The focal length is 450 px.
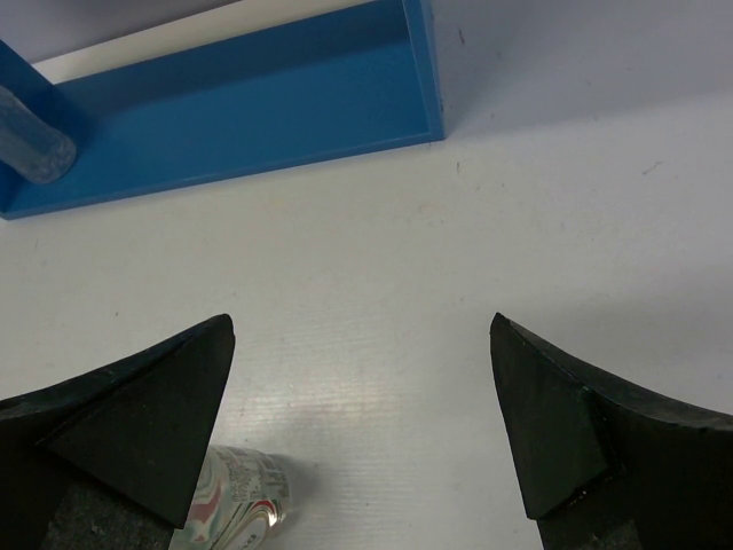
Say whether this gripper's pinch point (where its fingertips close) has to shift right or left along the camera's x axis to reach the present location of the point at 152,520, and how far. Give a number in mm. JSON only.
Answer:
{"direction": "left", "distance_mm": 44}

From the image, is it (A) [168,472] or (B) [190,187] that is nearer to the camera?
(A) [168,472]

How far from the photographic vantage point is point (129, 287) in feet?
1.408

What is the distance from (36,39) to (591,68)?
705mm

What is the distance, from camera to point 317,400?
0.339 m

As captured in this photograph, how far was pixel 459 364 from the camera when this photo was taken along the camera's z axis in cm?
32.3

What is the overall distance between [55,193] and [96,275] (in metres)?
0.132

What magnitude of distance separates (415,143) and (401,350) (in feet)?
0.622

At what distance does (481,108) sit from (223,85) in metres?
0.285

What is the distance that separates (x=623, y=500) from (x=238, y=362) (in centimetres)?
33.8

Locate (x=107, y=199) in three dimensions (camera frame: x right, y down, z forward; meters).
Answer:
(-0.289, -0.078, 0.481)

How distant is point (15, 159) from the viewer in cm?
46.9

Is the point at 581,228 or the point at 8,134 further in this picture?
the point at 8,134

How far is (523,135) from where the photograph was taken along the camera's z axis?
0.385 metres

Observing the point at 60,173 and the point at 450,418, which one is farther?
the point at 60,173

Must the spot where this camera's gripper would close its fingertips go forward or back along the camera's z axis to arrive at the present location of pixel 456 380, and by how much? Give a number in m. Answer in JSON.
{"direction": "forward", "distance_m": 0.170}

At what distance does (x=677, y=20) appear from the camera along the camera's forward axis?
0.392m

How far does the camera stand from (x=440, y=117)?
379 mm

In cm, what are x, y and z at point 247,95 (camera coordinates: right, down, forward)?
(-13.7, -18.9, 48.0)

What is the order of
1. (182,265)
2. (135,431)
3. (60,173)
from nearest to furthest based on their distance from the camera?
1. (135,431)
2. (182,265)
3. (60,173)

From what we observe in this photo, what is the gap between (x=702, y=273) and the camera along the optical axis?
0.305 m

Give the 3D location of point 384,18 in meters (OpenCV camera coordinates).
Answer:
(0.009, -0.269, 0.474)

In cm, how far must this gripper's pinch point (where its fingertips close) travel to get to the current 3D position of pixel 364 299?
21.3

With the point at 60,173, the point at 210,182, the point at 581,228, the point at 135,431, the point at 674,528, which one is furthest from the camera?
the point at 60,173

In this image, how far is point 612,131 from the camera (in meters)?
0.365

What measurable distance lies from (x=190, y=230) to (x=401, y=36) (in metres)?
0.288

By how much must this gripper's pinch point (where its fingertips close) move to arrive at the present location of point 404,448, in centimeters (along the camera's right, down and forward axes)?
(2.5, 10.3, 16.1)
